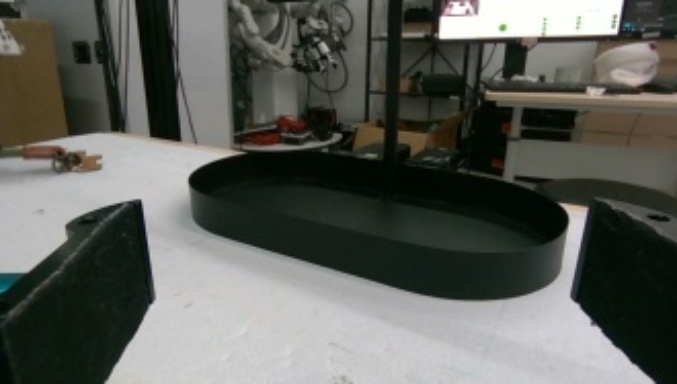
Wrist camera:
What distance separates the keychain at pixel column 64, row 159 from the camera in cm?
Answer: 47.8
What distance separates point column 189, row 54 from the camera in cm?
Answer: 228.6
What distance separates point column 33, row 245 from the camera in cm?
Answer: 30.0
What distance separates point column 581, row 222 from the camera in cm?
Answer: 36.5
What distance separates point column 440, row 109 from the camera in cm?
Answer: 305.9
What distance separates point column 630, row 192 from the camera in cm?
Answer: 107.0
